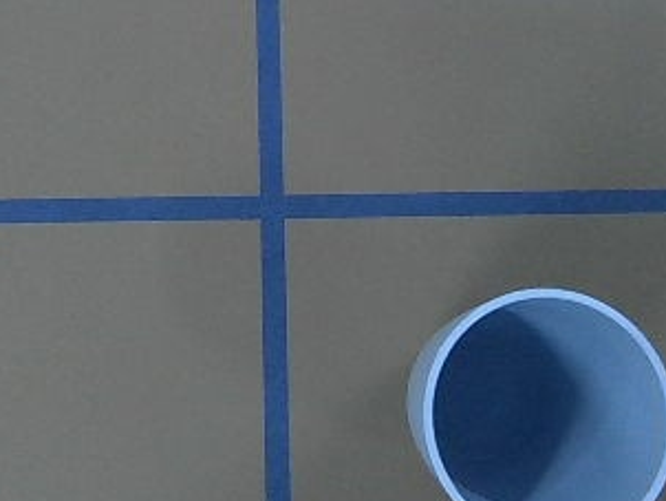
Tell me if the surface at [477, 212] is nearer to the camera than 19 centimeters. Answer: no
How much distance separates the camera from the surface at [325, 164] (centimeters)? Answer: About 40.2 centimeters from the camera.
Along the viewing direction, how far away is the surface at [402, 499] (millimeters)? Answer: Somewhere near 400 millimeters.
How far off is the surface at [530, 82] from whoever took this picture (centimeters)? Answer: The surface at [530, 82] sits about 40.8 centimeters away.
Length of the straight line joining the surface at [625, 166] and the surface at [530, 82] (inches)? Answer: approx 2.0 inches
